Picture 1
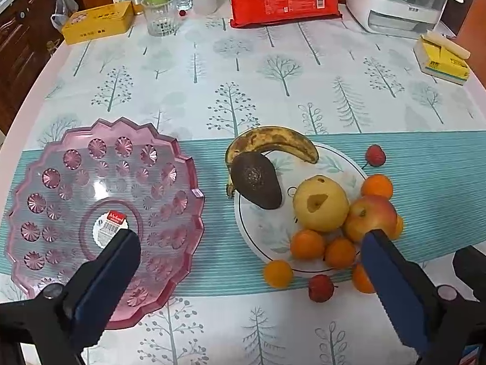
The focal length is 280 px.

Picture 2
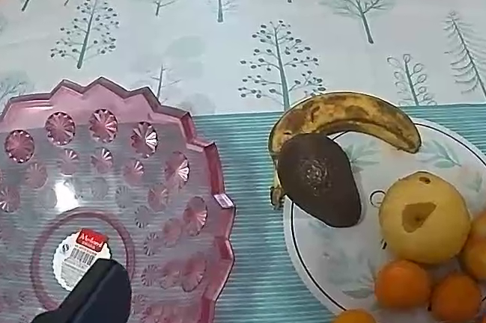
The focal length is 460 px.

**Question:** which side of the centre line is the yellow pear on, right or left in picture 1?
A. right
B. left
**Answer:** A

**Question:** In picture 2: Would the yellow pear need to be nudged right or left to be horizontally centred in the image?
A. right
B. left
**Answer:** B

